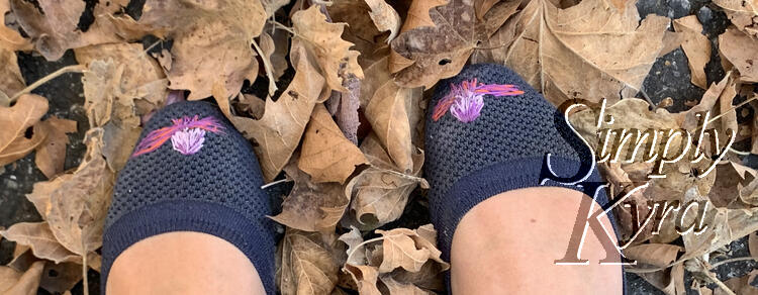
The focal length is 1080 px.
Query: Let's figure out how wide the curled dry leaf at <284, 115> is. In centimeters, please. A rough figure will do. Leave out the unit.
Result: 4
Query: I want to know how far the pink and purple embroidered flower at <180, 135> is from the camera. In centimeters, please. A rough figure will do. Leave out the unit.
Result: 55
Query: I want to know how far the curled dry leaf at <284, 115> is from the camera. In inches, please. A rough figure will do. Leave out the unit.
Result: 22
